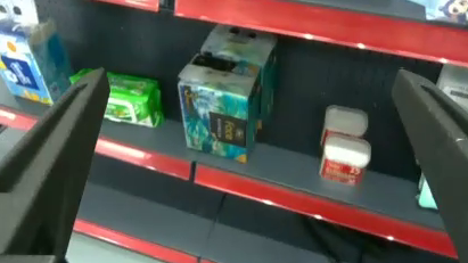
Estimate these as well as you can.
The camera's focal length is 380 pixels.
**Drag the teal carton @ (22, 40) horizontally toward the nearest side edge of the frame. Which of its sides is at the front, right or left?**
Left

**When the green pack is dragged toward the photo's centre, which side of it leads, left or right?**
Right

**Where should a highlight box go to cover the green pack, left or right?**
Left

